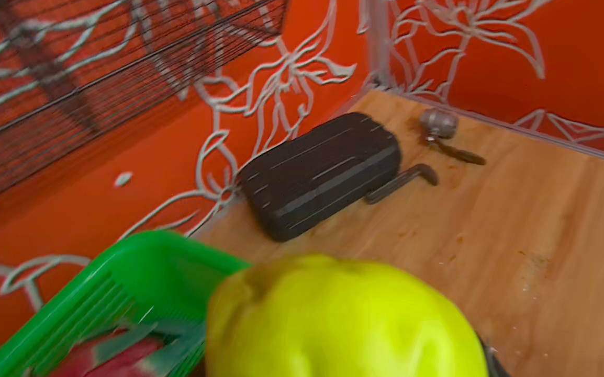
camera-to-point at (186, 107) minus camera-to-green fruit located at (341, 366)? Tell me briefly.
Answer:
47.2 centimetres behind.
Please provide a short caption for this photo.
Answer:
Wooden counter against patterned orange walls
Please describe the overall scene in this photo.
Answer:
A large yellow-green object resembling a fruit fills the lower foreground, beside a green plastic basket holding something red and green. Behind them, a black case, a dark bent object and a few small items rest on a wooden surface. The orange-red walls bear raised pale floral designs, and a dark wire rack is visible at the upper left.
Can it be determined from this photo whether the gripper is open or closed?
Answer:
No, its jaws are not clearly visible.
